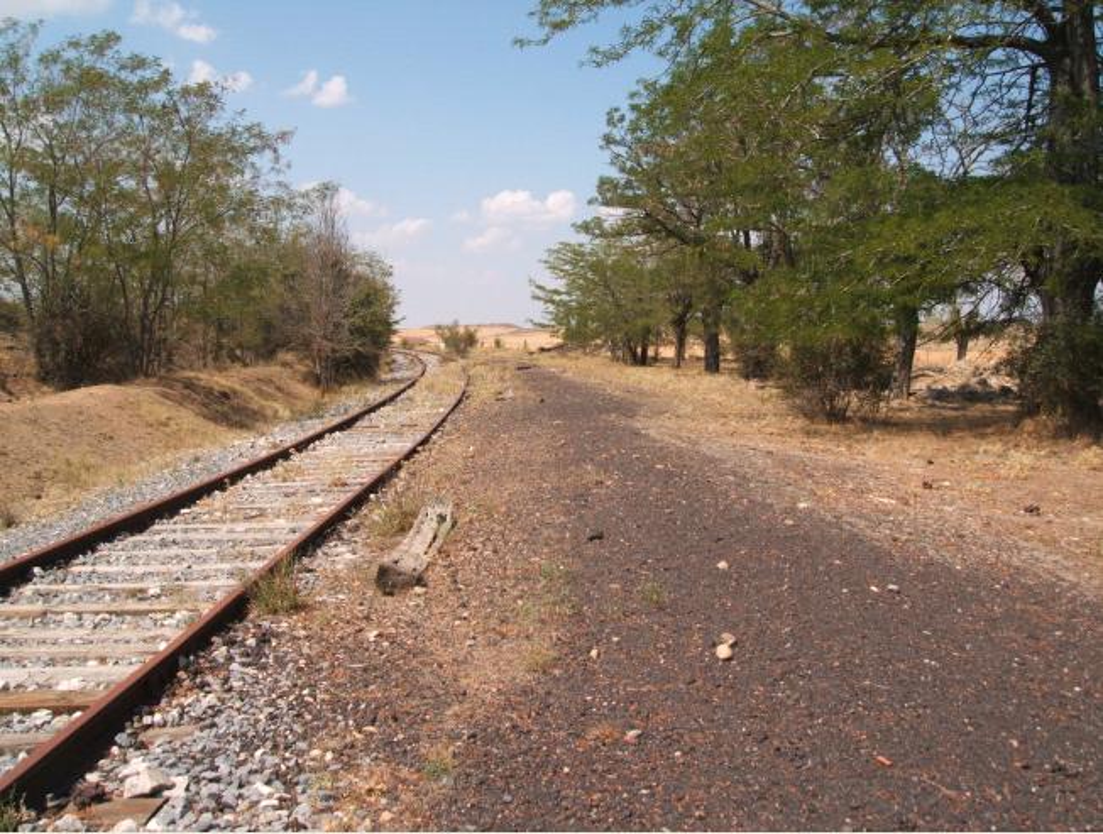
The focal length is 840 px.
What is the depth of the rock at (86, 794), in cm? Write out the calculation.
Edge pixels: (70, 794), (107, 794)
Physical size ≈ 15.7 cm
Apparent size = 107 - 70 = 37 px
Distance = focal length · physical size / apparent size = 840 · 15.7 / 37 = 356.4 cm
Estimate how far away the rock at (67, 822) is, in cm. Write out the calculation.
Edge pixels: (49, 828), (86, 828)
Physical size ≈ 14.9 cm
Apparent size = 86 - 49 = 37 px
Distance = focal length · physical size / apparent size = 840 · 14.9 / 37 = 338.3 cm
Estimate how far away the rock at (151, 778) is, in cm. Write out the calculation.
Edge pixels: (122, 786), (174, 783)
Physical size ≈ 22.9 cm
Apparent size = √((174 - 122)² + (786 - 783)²) = 52 px
Distance = focal length · physical size / apparent size = 840 · 22.9 / 52 = 369.9 cm
